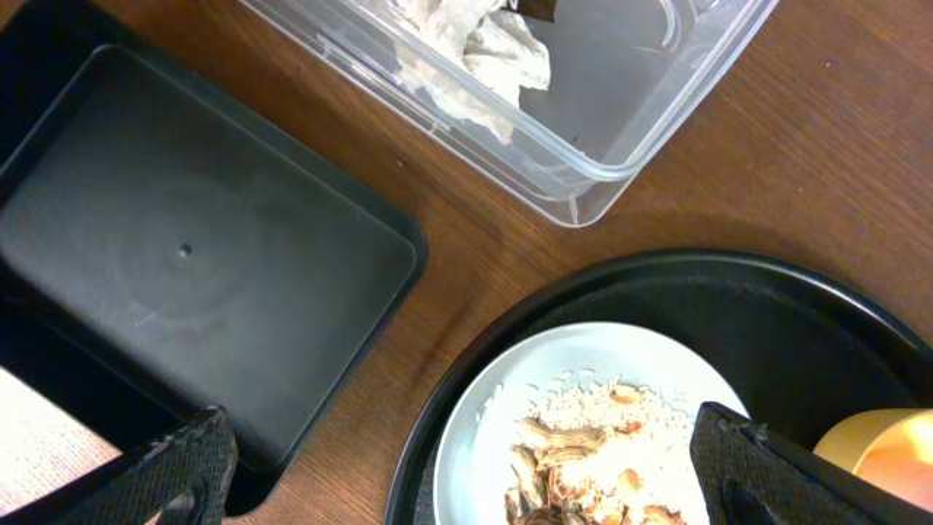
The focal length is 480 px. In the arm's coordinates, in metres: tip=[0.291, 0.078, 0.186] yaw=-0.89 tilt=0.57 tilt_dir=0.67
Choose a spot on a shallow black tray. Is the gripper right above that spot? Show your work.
Shallow black tray: at (814, 355)
Spot straight below the gripper: (463, 356)
Error right in the picture ≈ 0.217 m
Error up in the picture ≈ 0.003 m
Picture right, in the arm's axes = (cos(yaw), sin(yaw)) = (cos(-0.89), sin(-0.89)) = (0.629, -0.777)
Picture up, in the arm's axes = (-sin(yaw), cos(yaw)) = (0.777, 0.629)
Move = error right × picture right + error up × picture up = 0.217 × (0.629, -0.777) + 0.003 × (0.777, 0.629) = (0.139, -0.167) m
New position = tip + move = (0.291, 0.078) + (0.139, -0.167) = (0.430, -0.089) m
Distance to move = √(0.139² + (-0.167)²) = 0.217 m
Lined up (within 0.02 m)? 0.217 ≥ 0.02, so no
